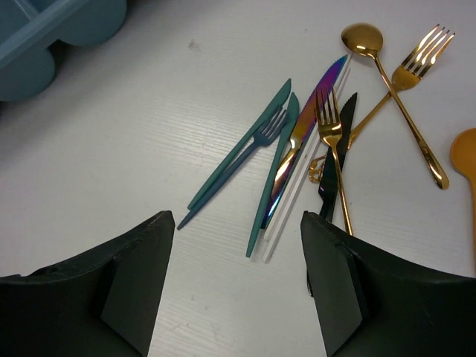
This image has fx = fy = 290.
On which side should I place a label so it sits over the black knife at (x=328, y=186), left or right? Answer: right
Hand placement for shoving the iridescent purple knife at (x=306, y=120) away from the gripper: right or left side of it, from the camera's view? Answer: left
